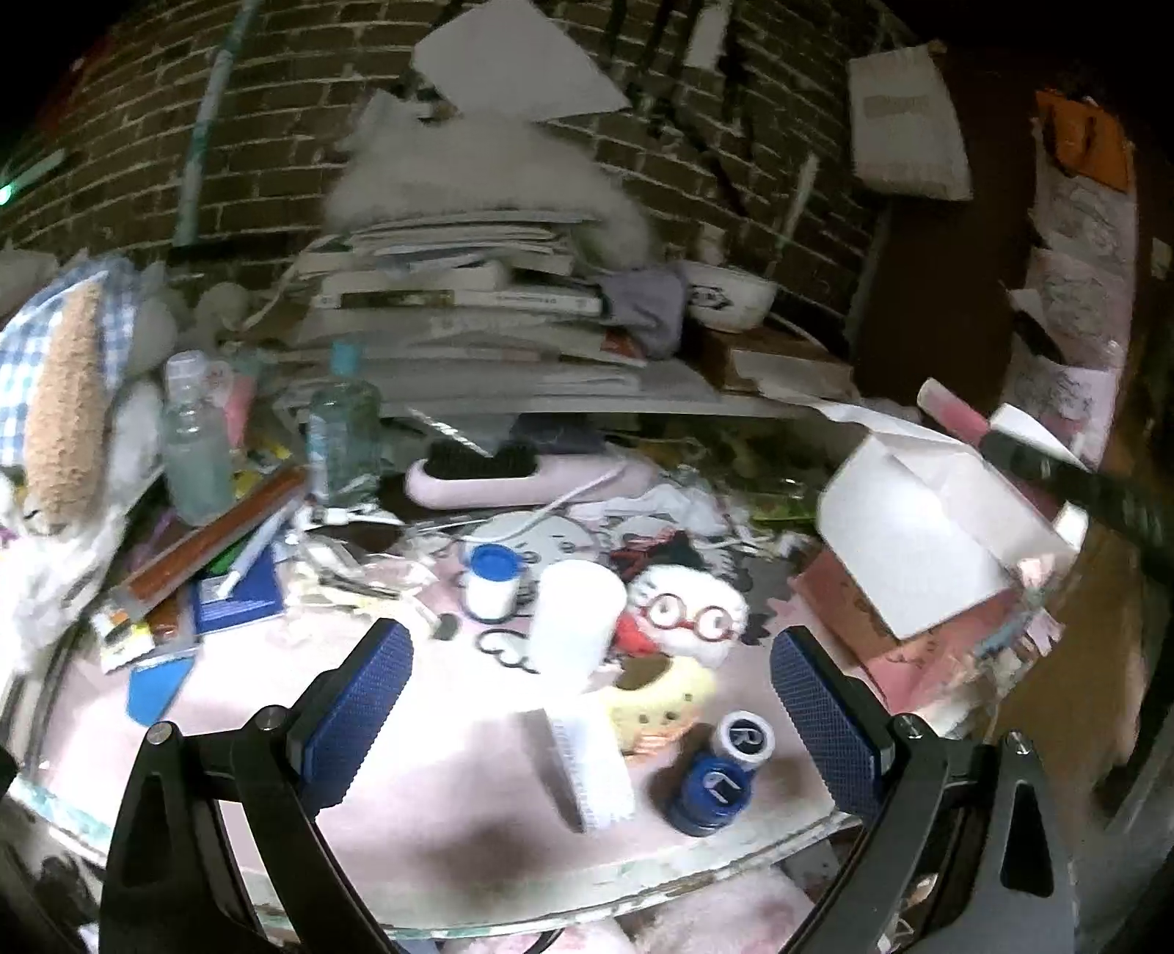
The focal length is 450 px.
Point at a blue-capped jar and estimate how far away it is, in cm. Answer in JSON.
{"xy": [493, 583], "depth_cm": 22.1}
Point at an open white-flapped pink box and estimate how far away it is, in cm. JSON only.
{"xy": [924, 543], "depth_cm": 19.4}
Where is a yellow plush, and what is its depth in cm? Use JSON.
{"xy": [660, 704], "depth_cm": 19.0}
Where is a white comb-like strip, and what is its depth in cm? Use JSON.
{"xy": [591, 764], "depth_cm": 16.3}
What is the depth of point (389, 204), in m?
0.333
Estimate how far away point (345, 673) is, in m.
0.083
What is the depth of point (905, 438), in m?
0.270
